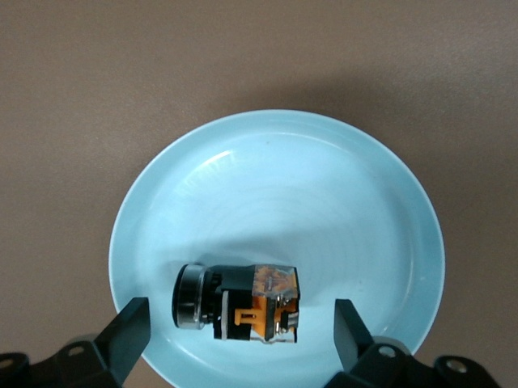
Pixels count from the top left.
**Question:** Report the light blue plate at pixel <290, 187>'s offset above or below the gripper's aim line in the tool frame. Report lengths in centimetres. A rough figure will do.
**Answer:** 7 centimetres up

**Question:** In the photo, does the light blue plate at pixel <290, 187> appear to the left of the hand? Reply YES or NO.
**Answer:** NO

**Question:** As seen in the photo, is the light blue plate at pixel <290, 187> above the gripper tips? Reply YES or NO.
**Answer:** YES

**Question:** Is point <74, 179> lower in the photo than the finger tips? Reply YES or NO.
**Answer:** NO

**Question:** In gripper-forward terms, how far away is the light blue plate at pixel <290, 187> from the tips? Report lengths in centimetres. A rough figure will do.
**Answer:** 2 centimetres

